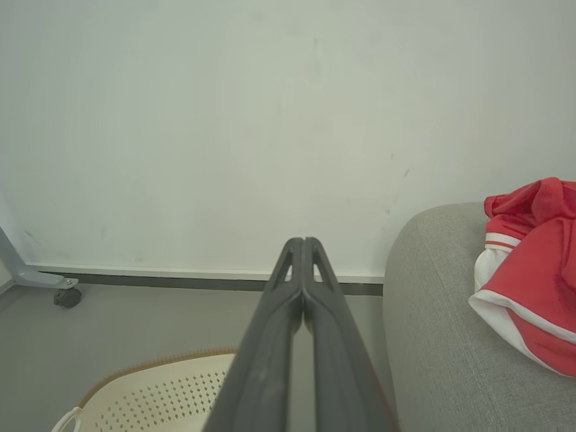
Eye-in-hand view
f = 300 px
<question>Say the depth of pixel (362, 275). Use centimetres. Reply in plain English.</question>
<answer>71.5 cm from the camera.</answer>
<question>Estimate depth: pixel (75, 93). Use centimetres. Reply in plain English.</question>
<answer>I'd say 68.6 cm.</answer>
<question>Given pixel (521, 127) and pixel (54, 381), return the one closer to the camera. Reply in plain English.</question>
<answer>The nearer one is pixel (521, 127).</answer>
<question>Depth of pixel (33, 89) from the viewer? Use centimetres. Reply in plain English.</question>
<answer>That's 70.2 cm.</answer>
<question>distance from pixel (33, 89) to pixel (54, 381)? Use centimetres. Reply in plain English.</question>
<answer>About 65.1 cm, straight-line.</answer>
